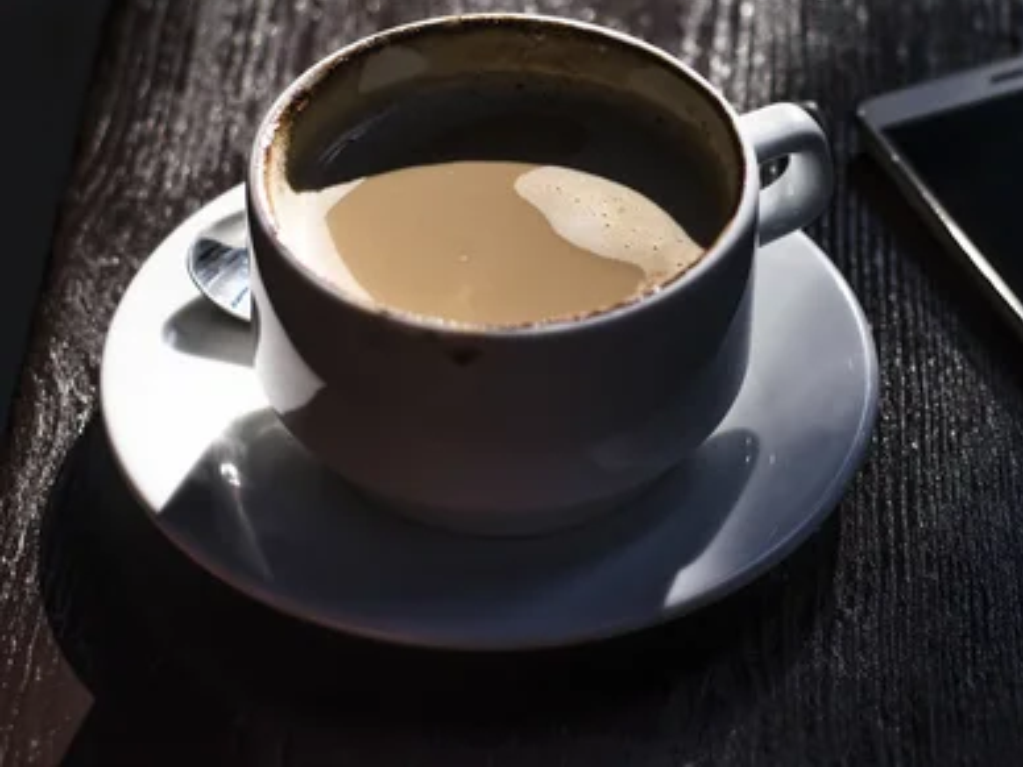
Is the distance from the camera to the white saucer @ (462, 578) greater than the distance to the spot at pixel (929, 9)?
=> Nope.
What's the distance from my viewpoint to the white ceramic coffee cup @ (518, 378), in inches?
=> 21.2 inches.
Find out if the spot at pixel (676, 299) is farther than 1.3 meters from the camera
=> Nope.
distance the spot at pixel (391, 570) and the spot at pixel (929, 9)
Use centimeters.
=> 26.5 centimeters.
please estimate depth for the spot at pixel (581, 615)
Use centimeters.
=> 56.0 centimeters.
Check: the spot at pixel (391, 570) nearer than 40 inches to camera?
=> Yep.
